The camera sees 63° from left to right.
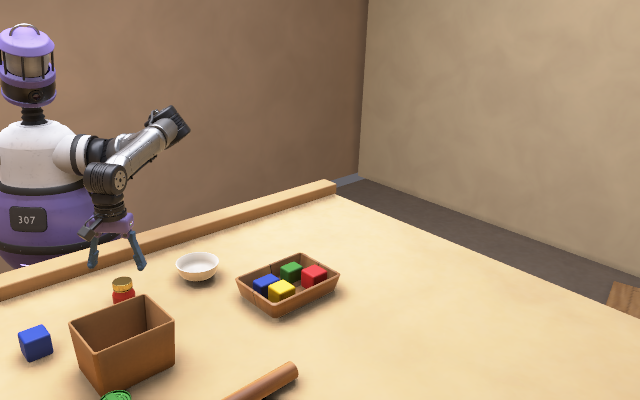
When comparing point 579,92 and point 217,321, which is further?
point 579,92

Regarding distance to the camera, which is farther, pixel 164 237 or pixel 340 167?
pixel 340 167

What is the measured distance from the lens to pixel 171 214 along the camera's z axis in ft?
12.35

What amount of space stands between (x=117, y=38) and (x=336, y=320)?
260.6cm

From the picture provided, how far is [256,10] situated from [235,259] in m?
2.74

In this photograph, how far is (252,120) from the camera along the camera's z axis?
13.158 feet

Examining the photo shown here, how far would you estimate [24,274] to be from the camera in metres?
1.29

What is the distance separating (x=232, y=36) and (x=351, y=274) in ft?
8.91

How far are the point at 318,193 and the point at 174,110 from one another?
668 mm

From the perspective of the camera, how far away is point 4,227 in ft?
5.38

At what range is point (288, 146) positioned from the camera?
14.255 feet

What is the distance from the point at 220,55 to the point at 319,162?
4.563ft

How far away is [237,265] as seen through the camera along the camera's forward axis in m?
1.45

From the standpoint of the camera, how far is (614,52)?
314.5cm

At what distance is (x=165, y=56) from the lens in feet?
11.09

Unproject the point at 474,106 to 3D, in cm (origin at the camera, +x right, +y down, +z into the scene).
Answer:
(115.2, -69.7, 391.2)

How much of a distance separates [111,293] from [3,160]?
2.112ft

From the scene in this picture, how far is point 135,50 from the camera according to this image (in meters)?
3.23

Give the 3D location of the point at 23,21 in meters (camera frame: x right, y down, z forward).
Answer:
(-1.571, -0.946, 2.780)

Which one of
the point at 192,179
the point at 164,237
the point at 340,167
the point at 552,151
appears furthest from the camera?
the point at 340,167

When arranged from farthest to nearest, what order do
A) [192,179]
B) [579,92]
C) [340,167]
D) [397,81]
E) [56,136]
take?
[340,167] → [397,81] → [192,179] → [579,92] → [56,136]

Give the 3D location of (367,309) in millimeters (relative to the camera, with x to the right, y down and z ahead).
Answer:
(115, 265, 1268)

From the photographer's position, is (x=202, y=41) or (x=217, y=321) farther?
(x=202, y=41)
